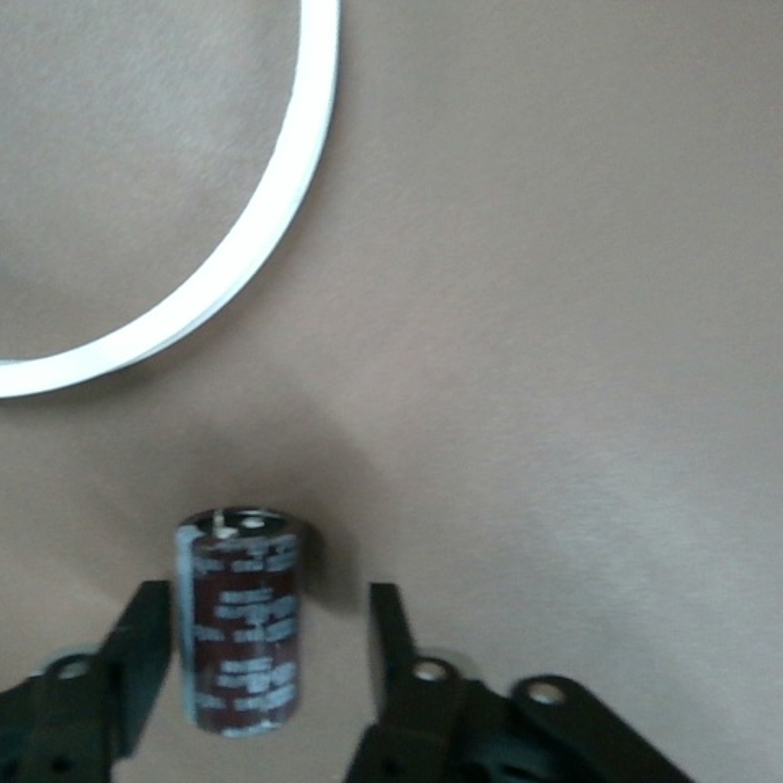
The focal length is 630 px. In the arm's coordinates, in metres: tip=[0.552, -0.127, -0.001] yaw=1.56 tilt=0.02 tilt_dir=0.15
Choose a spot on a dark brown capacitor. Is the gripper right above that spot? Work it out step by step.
Dark brown capacitor: pixel (242, 628)
Spot straight below the gripper: (267, 637)
Error right in the picture ~ -0.003 m
Error up in the picture ~ 0.013 m
Picture right, in the arm's axes = (cos(yaw), sin(yaw)) = (cos(1.56), sin(1.56)) = (0.011, 1.000)
Picture up, in the arm's axes = (-sin(yaw), cos(yaw)) = (-1.000, 0.011)
Move = error right * picture right + error up * picture up = -0.003 * (0.011, 1.000) + 0.013 * (-1.000, 0.011) = (-0.013, -0.003) m
Target = tip + move = (0.552, -0.127) + (-0.013, -0.003) = (0.539, -0.130) m
Length of the move = sqrt((-0.013)**2 + (-0.003)**2) = 0.013 m
Lined up (within 0.02 m)? 0.013 < 0.02, so yes
